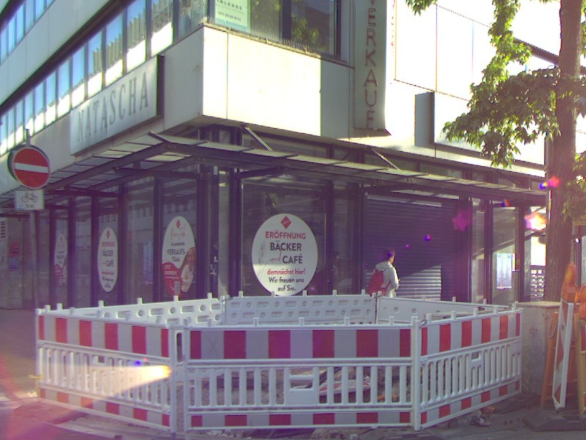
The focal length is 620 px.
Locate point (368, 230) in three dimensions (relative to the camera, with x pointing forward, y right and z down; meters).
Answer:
(12.15, 1.52, 0.20)

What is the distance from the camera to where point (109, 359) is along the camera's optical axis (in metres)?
6.05

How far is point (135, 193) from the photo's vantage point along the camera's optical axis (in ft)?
44.1

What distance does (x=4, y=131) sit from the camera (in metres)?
22.3

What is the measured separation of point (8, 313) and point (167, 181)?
1031cm

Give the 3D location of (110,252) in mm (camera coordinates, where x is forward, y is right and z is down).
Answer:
(14087, -4016, 729)

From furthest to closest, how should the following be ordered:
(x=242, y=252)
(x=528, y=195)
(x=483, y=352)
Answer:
(x=528, y=195)
(x=242, y=252)
(x=483, y=352)

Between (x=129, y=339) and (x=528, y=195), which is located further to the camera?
(x=528, y=195)

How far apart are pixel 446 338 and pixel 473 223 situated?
27.4ft

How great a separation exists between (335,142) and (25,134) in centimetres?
1132

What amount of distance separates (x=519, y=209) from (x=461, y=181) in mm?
4348

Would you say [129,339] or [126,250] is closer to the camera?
[129,339]

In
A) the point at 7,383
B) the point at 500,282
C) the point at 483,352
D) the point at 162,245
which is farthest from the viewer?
the point at 500,282

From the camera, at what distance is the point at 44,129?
17.2 metres

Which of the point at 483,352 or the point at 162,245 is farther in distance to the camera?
the point at 162,245

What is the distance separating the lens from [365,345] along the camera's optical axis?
18.1ft

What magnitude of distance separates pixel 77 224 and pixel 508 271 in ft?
36.1

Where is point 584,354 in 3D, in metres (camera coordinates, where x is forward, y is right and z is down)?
(6.04, 3.00, 1.32)

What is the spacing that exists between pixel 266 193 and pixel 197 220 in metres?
9.59

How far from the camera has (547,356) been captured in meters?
6.75

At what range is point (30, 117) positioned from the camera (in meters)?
19.3

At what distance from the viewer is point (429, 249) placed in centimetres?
1316

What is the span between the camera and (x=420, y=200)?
13.0 m
